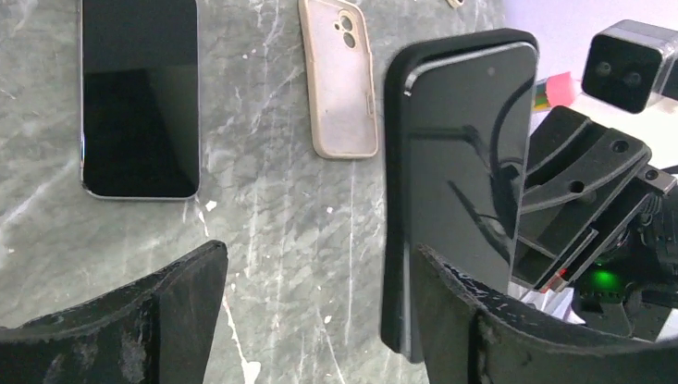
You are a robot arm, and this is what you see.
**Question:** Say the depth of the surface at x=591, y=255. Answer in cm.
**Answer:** Roughly 23.1 cm from the viewpoint.

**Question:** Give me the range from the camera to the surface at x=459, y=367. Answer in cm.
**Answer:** Looks like 9.0 cm.

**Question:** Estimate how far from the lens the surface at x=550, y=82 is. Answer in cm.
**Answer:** Somewhere near 49.8 cm.

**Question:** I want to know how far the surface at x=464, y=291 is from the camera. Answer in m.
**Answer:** Approximately 0.095 m.

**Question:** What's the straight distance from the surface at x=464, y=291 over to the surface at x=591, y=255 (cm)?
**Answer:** I'd say 17.9 cm.

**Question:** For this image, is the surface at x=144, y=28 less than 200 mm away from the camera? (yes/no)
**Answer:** no

